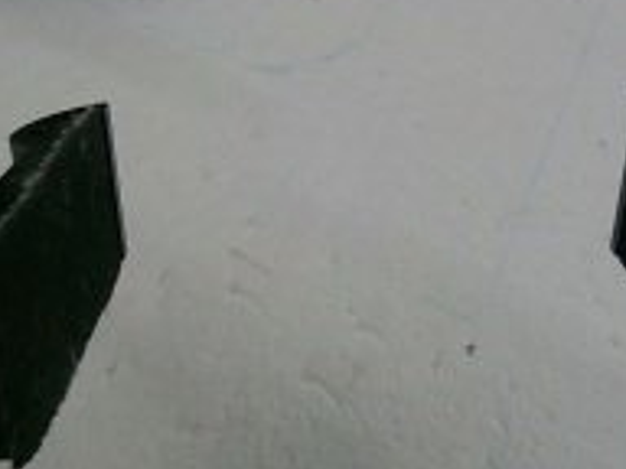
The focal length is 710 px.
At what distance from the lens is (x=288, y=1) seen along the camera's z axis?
24.5 cm

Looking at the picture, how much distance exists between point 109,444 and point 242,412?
0.097 ft

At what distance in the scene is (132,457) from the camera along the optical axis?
6.11 inches

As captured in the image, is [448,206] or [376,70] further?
[376,70]

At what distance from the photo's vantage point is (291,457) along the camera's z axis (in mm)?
158

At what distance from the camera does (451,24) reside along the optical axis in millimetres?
245

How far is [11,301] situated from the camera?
0.251 feet

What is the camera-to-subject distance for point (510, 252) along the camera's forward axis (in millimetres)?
192

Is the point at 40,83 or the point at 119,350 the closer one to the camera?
the point at 119,350

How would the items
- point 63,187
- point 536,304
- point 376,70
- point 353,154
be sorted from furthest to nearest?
point 376,70, point 353,154, point 536,304, point 63,187

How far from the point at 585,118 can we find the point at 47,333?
0.188 metres

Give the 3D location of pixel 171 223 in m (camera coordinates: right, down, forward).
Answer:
(-0.038, -0.003, 0.190)

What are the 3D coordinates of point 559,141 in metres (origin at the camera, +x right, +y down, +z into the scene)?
(0.076, -0.029, 0.217)

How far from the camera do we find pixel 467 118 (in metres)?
0.219

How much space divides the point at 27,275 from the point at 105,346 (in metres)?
0.092

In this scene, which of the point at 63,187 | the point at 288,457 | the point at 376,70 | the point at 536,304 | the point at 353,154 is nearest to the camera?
the point at 63,187

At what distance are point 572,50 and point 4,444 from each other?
0.223m

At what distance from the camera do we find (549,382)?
0.172 m

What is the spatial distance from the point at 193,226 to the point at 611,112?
0.452 ft

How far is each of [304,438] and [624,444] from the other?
0.239ft

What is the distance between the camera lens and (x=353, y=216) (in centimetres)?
19.5

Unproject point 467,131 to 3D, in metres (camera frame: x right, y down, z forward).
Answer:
(0.048, -0.032, 0.216)

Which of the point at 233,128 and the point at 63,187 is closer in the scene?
the point at 63,187
